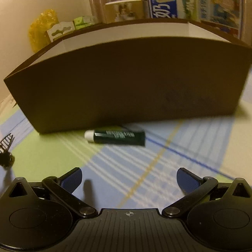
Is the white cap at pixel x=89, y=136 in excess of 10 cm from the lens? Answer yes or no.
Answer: Yes
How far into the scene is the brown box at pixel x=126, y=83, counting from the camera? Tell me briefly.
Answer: Looks like 16.0 cm.
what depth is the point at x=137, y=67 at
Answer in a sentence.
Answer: It's 14.5 cm away.
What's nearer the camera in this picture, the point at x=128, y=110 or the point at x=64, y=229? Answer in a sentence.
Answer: The point at x=64, y=229 is closer.
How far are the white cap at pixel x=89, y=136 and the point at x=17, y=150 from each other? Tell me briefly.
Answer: 15.2 cm or so.
